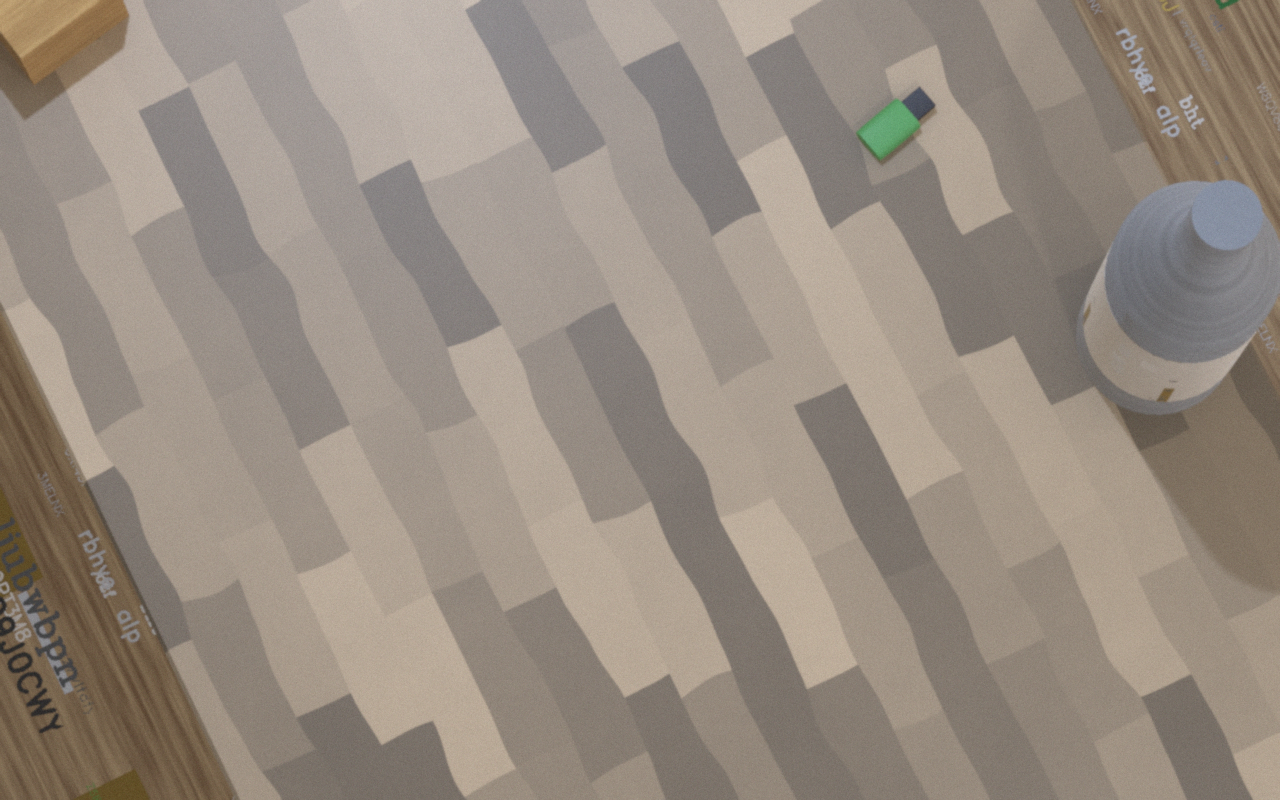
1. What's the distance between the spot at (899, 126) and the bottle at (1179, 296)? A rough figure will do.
Roughly 0.3m.
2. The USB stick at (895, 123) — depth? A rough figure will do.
Roughly 2.5m.
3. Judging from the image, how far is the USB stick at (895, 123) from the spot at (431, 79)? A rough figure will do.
Roughly 0.2m.
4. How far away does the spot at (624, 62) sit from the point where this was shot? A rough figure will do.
Roughly 2.5m.
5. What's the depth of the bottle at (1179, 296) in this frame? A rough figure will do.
Roughly 2.3m.
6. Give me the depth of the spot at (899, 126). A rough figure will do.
Roughly 2.5m.
